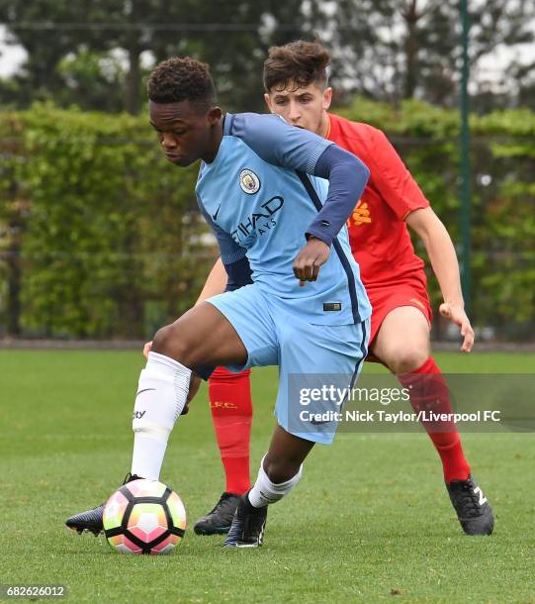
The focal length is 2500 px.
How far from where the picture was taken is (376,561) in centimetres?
869

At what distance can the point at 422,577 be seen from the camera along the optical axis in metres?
8.00

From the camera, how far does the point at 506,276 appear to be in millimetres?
40656

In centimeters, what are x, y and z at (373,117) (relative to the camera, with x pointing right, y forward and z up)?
(176, 4159, 307)

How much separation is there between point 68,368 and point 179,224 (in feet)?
30.2

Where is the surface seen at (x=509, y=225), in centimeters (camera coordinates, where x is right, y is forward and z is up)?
(398, 4106, 126)

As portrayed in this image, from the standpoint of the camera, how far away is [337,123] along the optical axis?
1142cm

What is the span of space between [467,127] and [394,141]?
9.14 feet

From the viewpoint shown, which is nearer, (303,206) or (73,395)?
(303,206)

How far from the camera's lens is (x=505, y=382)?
24219mm

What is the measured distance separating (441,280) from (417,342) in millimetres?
347

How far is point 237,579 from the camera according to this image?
789 cm

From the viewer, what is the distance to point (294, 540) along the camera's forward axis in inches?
396

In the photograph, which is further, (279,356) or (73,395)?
(73,395)

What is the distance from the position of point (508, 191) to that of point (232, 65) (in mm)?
15197

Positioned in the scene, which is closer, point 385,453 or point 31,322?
point 385,453

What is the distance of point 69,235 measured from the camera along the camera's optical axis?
135 feet

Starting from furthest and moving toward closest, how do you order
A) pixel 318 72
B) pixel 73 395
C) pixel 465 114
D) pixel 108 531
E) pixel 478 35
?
1. pixel 478 35
2. pixel 465 114
3. pixel 73 395
4. pixel 318 72
5. pixel 108 531

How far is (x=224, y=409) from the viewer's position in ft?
36.6

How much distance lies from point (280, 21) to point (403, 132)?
45.6 ft

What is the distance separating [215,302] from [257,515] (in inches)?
45.9

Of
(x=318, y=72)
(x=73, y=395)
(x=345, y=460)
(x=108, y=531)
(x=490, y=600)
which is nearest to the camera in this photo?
(x=490, y=600)

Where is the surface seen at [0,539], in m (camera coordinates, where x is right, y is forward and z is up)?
(-1.04, 9.75, -0.92)
